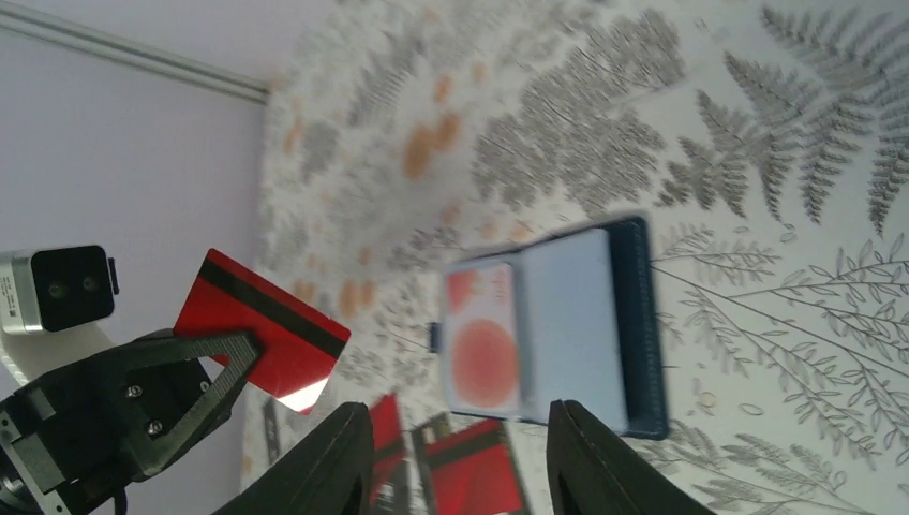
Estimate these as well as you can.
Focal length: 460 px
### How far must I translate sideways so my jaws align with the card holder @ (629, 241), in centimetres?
7.8 centimetres right.

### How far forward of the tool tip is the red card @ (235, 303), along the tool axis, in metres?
Around 0.129 metres.

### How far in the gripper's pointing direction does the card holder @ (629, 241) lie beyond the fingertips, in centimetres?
Around 13.6 centimetres.

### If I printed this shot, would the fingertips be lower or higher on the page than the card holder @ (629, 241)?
Lower.

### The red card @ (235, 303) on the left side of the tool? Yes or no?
Yes.

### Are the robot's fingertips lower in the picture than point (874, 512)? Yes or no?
No.

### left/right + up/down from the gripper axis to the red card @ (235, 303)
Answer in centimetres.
12.0 centimetres left, 4.9 centimetres down.

